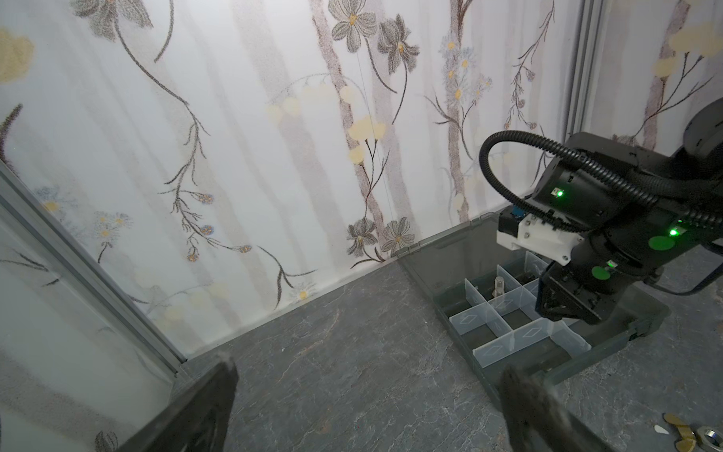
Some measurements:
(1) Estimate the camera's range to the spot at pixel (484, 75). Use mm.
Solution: About 637 mm
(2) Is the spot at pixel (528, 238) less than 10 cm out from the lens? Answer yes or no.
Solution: No
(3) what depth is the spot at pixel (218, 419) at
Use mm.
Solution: About 85 mm
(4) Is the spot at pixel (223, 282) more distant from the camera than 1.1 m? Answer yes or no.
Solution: No
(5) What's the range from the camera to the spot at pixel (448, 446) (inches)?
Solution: About 14.5 in
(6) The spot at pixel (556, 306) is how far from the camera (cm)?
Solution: About 34.2 cm
